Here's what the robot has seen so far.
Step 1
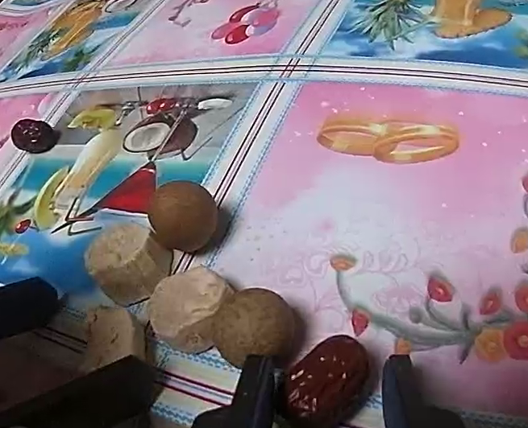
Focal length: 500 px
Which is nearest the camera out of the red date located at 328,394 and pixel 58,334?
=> Looking at the red date located at 328,394 and pixel 58,334, the camera sits closer to the red date located at 328,394.
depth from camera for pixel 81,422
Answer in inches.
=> Looking through the camera, pixel 81,422 is about 4.3 inches away.
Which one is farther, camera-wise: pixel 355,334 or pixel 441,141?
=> Between pixel 355,334 and pixel 441,141, the one lying at greater depth is pixel 441,141.
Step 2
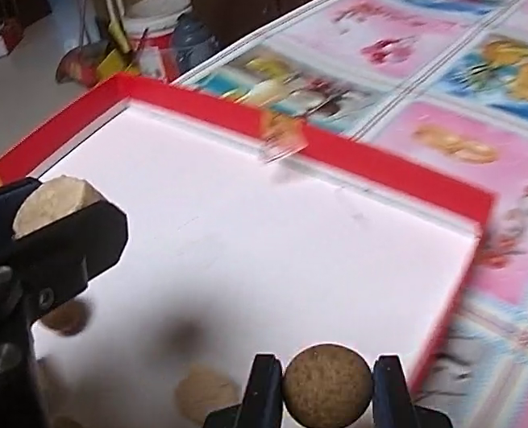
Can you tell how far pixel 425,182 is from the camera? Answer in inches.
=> The range from the camera to pixel 425,182 is 9.1 inches.
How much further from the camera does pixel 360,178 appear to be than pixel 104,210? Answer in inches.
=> From the camera, pixel 360,178 is more distant than pixel 104,210 by 5.1 inches.
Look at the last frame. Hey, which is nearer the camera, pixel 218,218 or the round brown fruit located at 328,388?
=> Between the round brown fruit located at 328,388 and pixel 218,218, the nearer to the camera turns out to be the round brown fruit located at 328,388.
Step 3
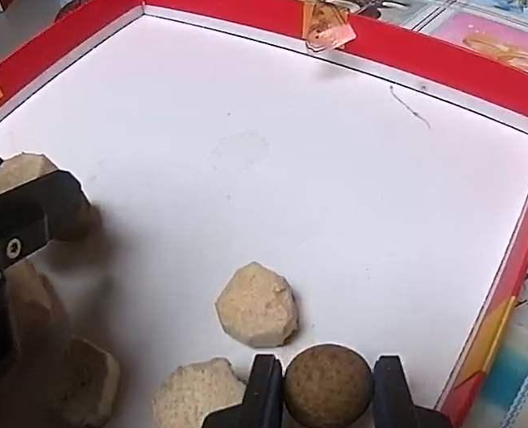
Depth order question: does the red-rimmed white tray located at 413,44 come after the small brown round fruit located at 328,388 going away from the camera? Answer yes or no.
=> yes
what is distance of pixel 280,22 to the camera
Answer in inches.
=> Along the camera's viewing axis, pixel 280,22 is 9.7 inches out.
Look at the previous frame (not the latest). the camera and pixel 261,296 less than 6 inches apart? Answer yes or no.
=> no
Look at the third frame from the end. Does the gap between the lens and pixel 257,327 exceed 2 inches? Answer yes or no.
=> yes
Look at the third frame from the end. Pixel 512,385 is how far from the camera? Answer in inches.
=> Measured from the camera, pixel 512,385 is 4.4 inches away.
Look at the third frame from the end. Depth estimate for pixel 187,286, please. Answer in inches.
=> The range from the camera to pixel 187,286 is 5.8 inches.
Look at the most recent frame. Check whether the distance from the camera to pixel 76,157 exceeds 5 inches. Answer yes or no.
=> yes
